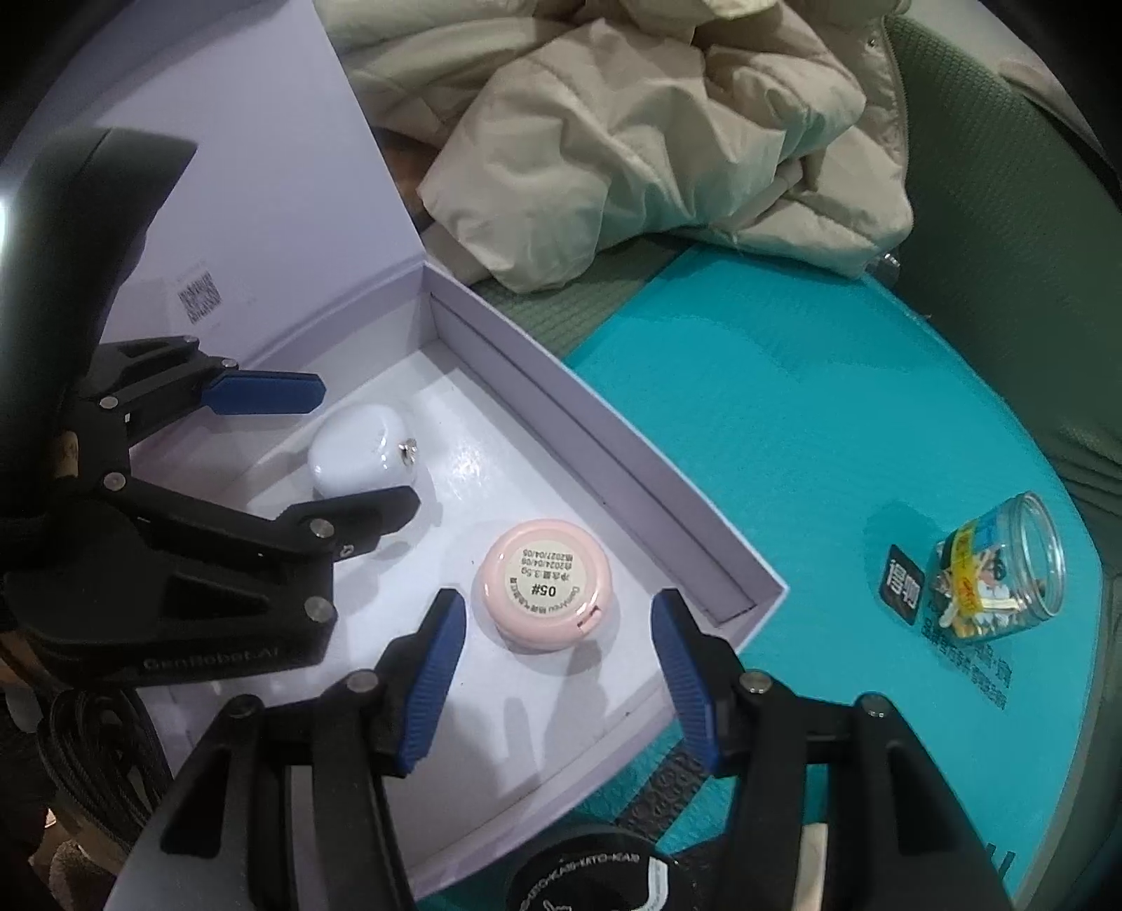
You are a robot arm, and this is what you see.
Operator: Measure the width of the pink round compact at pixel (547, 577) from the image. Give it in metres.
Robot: 0.046m
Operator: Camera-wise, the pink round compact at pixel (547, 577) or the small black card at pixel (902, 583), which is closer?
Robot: The pink round compact
